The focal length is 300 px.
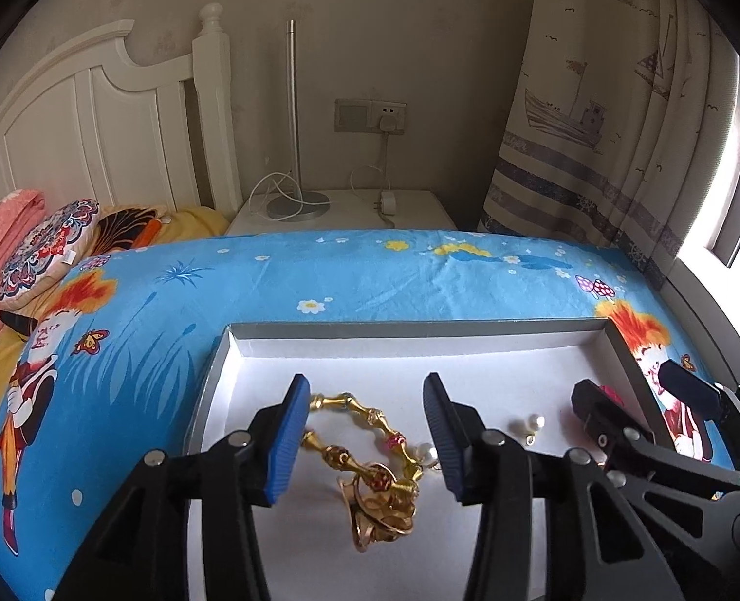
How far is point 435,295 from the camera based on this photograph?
0.808ft

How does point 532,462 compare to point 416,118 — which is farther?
point 416,118

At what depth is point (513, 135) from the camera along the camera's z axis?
18.89 inches

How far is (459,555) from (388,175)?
0.799 metres

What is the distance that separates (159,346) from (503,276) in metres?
0.307

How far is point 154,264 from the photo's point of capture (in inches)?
9.90

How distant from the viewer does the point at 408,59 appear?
54.8 centimetres

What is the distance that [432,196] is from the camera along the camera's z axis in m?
0.760

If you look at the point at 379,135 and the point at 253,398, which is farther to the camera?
the point at 379,135

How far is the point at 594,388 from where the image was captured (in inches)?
5.60

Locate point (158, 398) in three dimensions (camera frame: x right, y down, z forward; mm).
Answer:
(-143, 65, 158)

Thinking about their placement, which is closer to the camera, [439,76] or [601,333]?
[601,333]

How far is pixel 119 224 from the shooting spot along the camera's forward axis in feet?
1.749

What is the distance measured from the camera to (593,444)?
141mm

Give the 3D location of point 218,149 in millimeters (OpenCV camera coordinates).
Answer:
(-366, -371, 596)

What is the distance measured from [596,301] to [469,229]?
0.656m

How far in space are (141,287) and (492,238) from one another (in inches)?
14.85

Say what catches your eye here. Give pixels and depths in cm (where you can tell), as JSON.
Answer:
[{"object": "cartoon-print blue sheet", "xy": [368, 275], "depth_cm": 25.5}, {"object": "white nightstand", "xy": [339, 211], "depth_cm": 66.1}, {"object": "grey-rimmed white tray", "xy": [417, 328], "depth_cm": 18.2}, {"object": "gold beaded bracelet", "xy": [358, 420]}, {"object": "white headboard", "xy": [100, 134]}]
